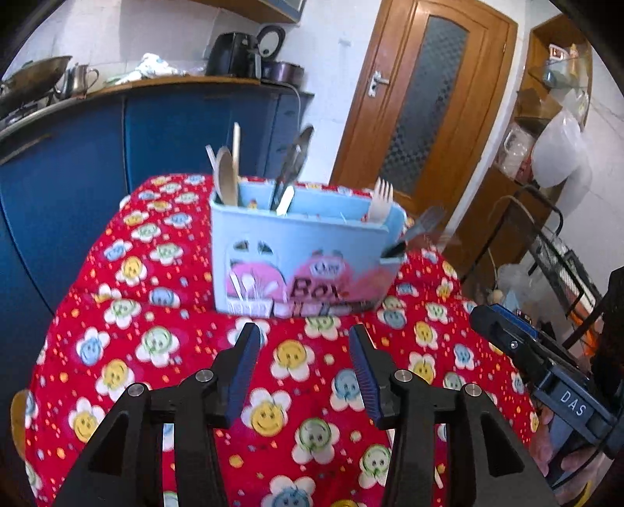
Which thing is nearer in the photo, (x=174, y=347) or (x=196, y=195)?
(x=174, y=347)

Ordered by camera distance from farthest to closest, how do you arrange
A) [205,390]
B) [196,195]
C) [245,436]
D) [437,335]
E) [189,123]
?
[189,123] > [196,195] > [437,335] > [245,436] > [205,390]

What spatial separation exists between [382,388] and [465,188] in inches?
63.78

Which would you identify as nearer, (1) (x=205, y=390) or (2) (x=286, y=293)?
(1) (x=205, y=390)

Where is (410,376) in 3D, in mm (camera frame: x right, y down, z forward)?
(36, 38, 73)

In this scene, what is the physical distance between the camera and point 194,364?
175 mm

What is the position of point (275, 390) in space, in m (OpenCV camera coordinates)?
(-0.025, 0.100, 0.175)

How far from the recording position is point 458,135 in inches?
42.53

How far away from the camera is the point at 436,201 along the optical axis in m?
1.373

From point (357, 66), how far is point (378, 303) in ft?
4.949

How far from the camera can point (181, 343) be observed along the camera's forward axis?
186 millimetres

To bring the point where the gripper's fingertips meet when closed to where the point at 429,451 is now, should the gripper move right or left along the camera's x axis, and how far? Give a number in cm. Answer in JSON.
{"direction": "right", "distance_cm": 3.1}

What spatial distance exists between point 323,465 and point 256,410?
0.068 metres

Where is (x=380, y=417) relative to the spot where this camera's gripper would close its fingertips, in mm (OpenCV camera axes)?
(23, 11, -69)

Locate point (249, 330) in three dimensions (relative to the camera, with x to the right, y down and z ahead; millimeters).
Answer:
(-27, 30, 109)

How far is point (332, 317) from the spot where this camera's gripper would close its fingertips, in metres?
0.124

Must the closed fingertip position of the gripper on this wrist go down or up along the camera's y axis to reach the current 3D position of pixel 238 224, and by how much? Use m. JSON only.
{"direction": "up", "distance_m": 0.067}

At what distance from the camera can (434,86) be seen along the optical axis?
3.159ft

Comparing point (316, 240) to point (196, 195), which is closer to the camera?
point (316, 240)

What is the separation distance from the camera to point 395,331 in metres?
0.248

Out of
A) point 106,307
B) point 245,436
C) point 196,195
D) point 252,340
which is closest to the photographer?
point 252,340

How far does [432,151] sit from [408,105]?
1.060 ft

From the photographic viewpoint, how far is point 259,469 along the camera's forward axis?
0.409 feet

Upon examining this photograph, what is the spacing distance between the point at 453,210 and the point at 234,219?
62.99 inches

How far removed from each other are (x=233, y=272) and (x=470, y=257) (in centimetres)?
132.0

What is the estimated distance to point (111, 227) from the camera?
0.259 metres

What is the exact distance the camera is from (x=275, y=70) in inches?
40.55
